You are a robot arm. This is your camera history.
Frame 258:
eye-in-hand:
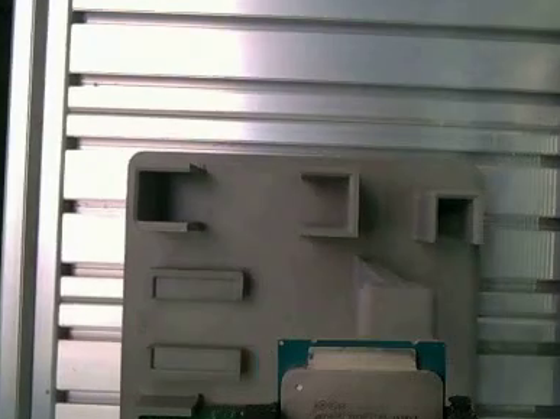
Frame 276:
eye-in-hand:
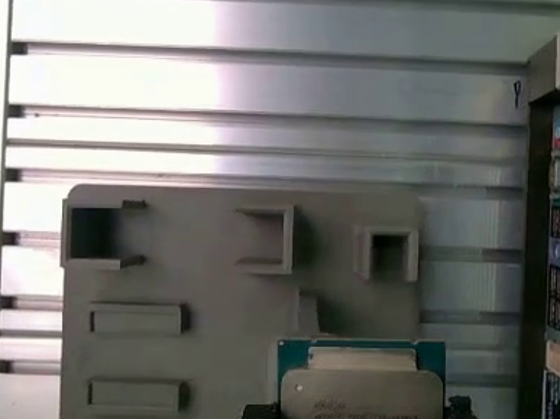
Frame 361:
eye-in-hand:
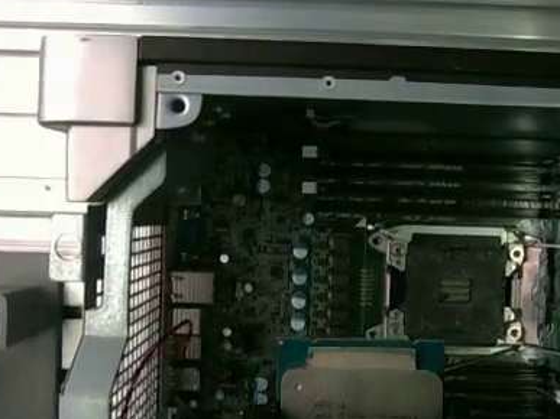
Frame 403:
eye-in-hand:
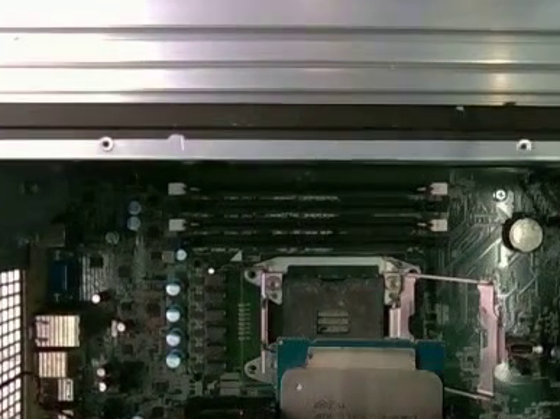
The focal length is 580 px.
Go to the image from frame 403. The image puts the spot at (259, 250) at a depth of 0.339 meters.
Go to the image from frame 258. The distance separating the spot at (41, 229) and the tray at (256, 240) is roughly 0.137 meters.
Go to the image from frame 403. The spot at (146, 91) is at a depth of 0.365 meters.
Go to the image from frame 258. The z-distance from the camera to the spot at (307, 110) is 0.362 meters.
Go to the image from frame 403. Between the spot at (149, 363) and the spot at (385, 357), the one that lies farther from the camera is the spot at (149, 363).
